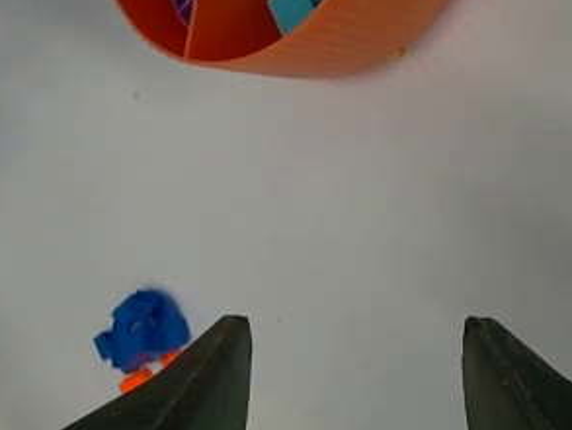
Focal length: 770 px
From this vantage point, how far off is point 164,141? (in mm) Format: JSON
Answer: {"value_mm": 456}
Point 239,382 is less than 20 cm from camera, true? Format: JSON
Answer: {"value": true}
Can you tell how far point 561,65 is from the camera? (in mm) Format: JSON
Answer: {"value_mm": 310}
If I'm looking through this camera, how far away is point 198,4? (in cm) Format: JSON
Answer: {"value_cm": 30.8}
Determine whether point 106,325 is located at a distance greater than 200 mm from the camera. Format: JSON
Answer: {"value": true}
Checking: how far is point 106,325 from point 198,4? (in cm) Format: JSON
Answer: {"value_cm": 25.3}
